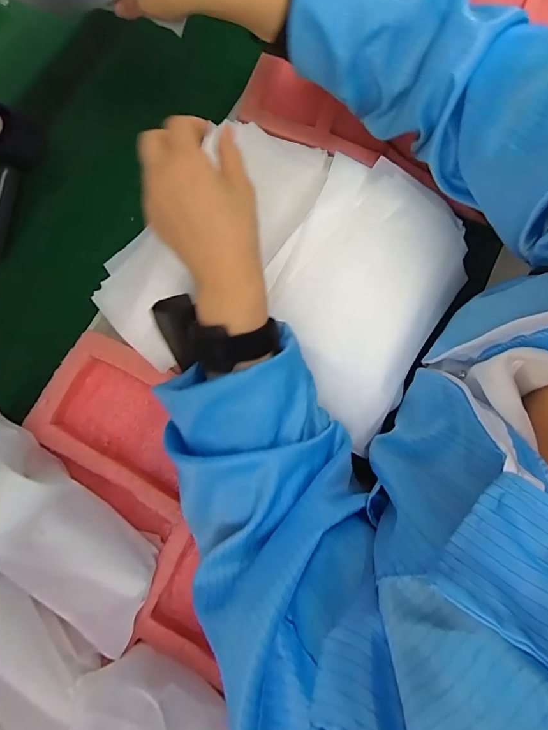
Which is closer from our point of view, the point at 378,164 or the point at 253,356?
the point at 253,356

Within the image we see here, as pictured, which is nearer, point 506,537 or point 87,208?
point 506,537

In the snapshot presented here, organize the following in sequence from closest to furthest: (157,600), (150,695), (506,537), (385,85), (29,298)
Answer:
(506,537)
(385,85)
(150,695)
(157,600)
(29,298)

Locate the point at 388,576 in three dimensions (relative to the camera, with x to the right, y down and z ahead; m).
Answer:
(0.055, 0.093, 0.219)

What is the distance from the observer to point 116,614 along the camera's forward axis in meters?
0.341

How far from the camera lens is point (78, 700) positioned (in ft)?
1.025

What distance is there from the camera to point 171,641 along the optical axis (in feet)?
1.206

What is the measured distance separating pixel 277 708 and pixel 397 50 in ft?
1.479

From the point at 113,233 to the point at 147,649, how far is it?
397 millimetres

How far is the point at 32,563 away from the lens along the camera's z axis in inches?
12.81

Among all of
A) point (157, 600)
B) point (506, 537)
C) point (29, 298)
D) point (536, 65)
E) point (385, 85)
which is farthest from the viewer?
point (29, 298)

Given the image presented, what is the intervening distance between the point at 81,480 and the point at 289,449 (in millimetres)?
183

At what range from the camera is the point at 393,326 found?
0.393 meters

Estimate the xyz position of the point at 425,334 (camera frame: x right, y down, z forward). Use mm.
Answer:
(148, -40, 393)

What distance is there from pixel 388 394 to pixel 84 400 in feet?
0.906

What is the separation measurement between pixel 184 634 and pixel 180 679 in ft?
0.096

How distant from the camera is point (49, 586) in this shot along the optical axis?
32.7 centimetres

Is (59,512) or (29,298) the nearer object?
(59,512)

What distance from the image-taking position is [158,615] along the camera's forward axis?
0.370 meters

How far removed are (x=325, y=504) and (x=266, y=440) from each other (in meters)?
0.054

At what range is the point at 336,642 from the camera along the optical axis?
0.214 m

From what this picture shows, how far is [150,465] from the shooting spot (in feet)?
1.263

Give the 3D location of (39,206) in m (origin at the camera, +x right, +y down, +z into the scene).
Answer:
(-0.270, -0.189, 0.430)
